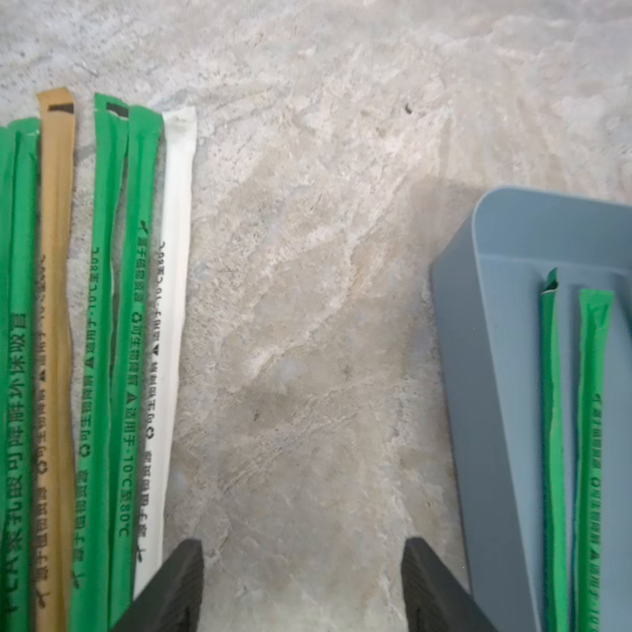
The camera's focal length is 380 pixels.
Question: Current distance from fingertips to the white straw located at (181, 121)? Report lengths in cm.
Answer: approximately 17.5 centimeters

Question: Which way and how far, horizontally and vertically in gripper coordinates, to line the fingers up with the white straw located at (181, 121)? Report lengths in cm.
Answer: left: 5.8 centimeters, up: 9.3 centimeters

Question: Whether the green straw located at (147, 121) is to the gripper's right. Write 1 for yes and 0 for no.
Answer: 0

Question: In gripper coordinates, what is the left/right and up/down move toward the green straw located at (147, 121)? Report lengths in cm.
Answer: left: 7.2 centimeters, up: 9.3 centimeters

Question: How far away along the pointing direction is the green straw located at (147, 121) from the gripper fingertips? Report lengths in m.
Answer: approximately 0.130 meters

